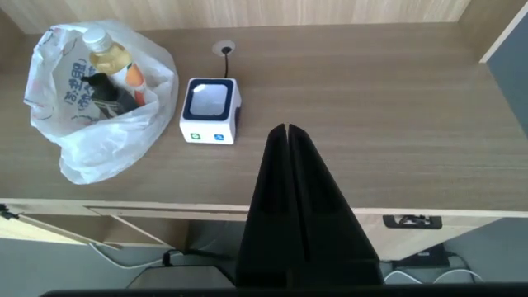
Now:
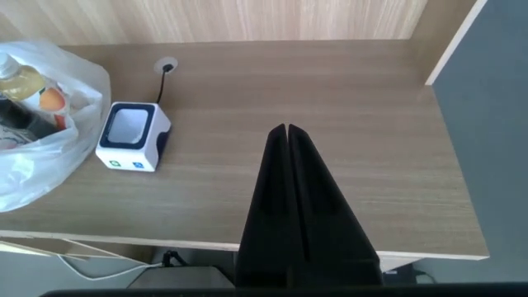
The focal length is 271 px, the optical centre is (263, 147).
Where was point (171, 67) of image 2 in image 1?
[229, 49]
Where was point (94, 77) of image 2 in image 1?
[163, 58]
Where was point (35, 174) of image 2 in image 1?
[127, 144]
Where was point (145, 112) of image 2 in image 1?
[224, 87]
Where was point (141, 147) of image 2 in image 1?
[225, 118]
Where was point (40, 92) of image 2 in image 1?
[128, 67]
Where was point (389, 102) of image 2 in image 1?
[447, 79]
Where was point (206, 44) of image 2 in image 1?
[260, 28]
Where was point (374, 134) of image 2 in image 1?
[437, 108]
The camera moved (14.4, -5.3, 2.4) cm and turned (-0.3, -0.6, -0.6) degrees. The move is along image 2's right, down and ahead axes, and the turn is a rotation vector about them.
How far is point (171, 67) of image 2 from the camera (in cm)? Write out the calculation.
Same point in image 1: (229, 49)
Lens distortion: small
With the camera's turn undone = (229, 49) rotated by (0.3, 0.6, 0.6) degrees = (233, 47)
Disparity in x = 233 - 171 = 62 px
Pixels from centre = 233 - 263 = -30 px
Depth = (focal length * move right - pixels from centre * move ahead) / disparity = (271 * 14.4 - (-30) * 2.4) / 62 = (3902.4 - (-72)) / 62 = 3974.4 / 62 = 64.1 cm
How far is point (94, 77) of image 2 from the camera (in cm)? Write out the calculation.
Same point in image 1: (163, 58)
Lens distortion: small
With the camera's turn undone = (163, 58) rotated by (0.3, 0.6, 0.6) degrees = (167, 56)
Disparity in x = 167 - 94 = 73 px
Pixels from centre = 167 - 263 = -96 px
Depth = (focal length * move right - pixels from centre * move ahead) / disparity = (271 * 14.4 - (-96) * 2.4) / 73 = (3902.4 - (-230.4)) / 73 = 4132.8 / 73 = 56.6 cm
